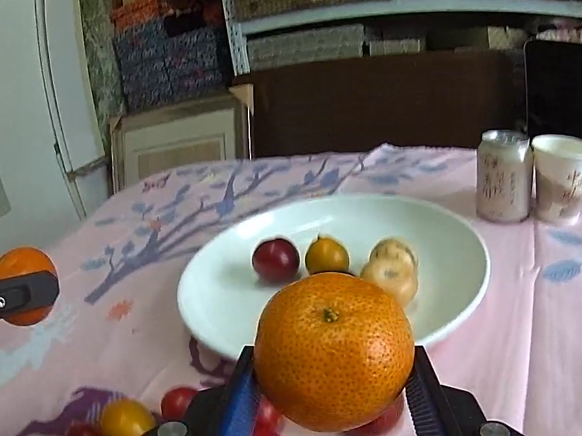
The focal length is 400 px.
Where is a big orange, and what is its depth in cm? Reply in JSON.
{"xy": [334, 347], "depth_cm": 9.3}
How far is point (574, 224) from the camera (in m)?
0.38
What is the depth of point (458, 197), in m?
0.47
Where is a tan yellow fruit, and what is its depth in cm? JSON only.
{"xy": [395, 274], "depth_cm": 28.7}
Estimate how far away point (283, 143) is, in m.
1.26
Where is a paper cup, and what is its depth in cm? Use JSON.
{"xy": [560, 158], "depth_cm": 34.5}
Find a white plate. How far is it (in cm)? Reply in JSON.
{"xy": [223, 298], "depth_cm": 33.6}
